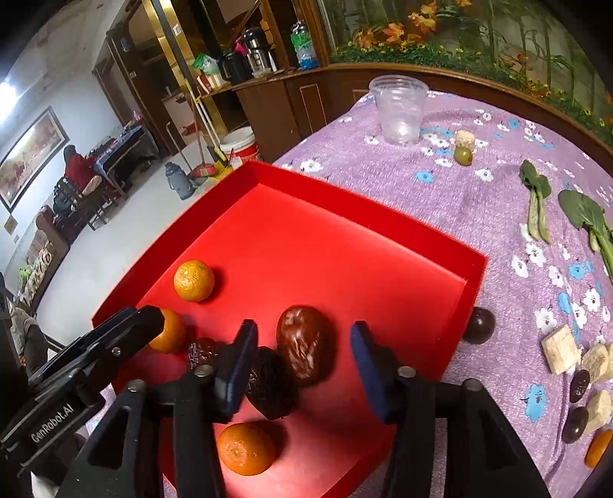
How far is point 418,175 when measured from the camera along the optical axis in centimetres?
21.9

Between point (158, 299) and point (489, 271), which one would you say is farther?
point (158, 299)

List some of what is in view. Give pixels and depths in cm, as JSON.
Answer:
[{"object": "fuzzy purple floral cloth", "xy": [479, 215], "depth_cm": 17.3}, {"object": "smooth date", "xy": [305, 345], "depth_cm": 12.2}]

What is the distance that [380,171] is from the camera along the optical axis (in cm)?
23.5

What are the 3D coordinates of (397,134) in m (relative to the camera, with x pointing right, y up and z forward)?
(0.123, 0.170, 0.257)

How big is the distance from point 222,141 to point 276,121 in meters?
0.713

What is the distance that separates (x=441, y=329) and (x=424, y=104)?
267mm

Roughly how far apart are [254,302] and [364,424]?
11.3 centimetres

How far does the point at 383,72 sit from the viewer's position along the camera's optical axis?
0.814 meters

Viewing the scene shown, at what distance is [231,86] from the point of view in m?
1.159

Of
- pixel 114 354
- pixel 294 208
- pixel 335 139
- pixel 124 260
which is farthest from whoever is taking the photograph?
pixel 124 260

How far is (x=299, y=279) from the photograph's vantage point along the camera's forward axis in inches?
6.83

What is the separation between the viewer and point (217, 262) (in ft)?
0.650

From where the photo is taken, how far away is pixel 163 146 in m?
2.747

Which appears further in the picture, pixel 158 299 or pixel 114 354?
pixel 158 299

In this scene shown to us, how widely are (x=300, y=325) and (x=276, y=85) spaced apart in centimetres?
137.8

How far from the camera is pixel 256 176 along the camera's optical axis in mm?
239

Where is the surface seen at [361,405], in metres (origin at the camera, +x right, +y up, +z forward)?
(0.035, -0.083, 0.117)
